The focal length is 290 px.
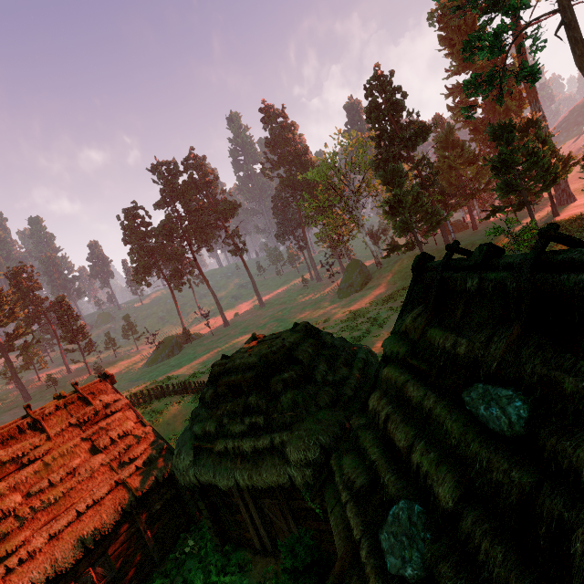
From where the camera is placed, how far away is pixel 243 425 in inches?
372

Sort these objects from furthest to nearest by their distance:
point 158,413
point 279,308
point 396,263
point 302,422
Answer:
point 279,308, point 396,263, point 158,413, point 302,422

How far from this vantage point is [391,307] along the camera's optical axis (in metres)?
32.6

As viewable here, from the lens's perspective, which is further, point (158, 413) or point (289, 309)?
point (289, 309)

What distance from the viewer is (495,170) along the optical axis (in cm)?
2597

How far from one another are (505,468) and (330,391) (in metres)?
6.45

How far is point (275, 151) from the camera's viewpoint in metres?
63.8

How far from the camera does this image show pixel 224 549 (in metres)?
10.8

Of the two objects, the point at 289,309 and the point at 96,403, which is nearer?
the point at 96,403

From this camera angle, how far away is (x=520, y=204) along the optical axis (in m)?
28.1

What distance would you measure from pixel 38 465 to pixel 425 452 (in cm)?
1504

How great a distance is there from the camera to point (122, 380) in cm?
4809

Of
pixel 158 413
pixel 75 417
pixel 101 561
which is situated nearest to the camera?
pixel 101 561

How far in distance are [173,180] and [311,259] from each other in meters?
34.9

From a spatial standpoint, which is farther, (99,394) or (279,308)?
(279,308)

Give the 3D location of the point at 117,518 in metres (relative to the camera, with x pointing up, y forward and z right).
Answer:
(-8.95, 11.53, -6.90)

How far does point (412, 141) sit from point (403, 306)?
112 feet

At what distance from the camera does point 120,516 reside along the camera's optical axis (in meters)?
11.6

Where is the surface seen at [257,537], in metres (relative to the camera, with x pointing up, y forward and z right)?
(-8.54, 10.14, -1.19)

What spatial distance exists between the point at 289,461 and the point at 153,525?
30.7ft

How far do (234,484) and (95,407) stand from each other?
9.65 m

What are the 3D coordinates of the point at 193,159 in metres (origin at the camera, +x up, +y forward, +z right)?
(27.98, 61.53, -20.67)

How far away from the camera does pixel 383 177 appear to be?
3450 centimetres
